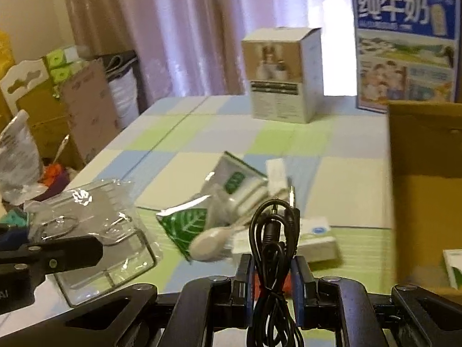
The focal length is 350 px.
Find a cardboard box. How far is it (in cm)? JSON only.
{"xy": [281, 57], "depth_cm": 64.1}
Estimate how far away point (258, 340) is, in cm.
11.3
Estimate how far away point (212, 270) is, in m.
0.423
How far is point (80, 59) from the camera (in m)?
1.356
